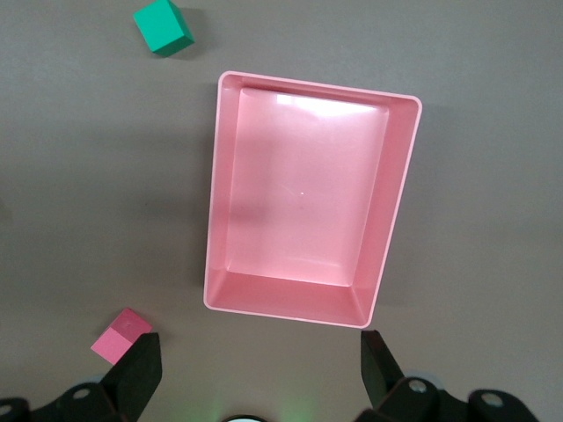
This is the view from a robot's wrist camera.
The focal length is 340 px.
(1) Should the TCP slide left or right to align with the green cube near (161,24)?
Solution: Left, I think.
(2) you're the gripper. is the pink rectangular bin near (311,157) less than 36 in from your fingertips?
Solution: Yes
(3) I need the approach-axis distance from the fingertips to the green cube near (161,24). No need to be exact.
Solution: 0.30 m along the approach axis.
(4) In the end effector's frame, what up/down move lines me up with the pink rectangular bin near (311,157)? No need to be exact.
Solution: Shift 0.10 m up.
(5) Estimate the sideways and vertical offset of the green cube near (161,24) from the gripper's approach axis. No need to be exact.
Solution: It's 0.14 m left and 0.27 m up in the gripper's frame.
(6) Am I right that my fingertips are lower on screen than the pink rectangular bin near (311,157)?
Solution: Yes.
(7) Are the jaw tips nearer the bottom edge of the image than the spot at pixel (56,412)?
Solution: No.
